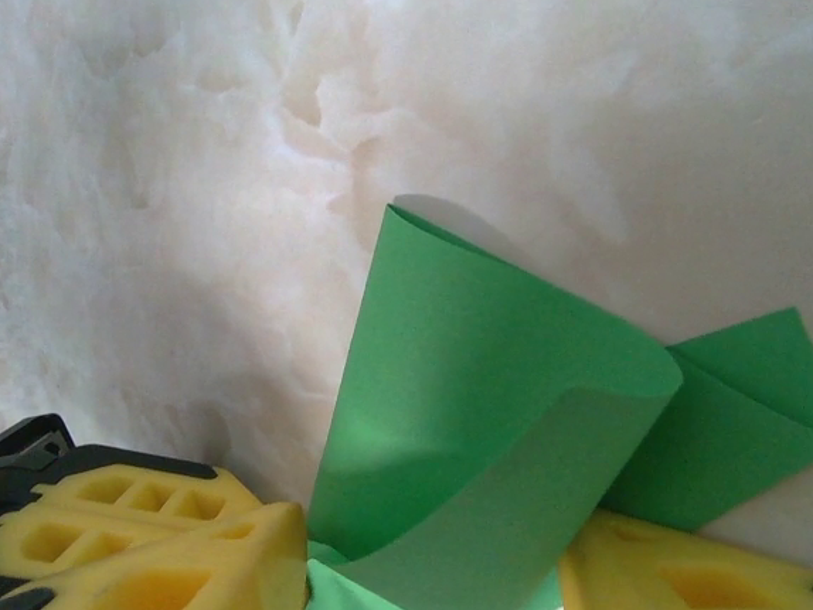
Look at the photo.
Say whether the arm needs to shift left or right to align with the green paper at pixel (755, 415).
Right.
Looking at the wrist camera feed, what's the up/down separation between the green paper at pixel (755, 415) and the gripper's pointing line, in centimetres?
3.0 cm up.
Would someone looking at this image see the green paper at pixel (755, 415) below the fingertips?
No.
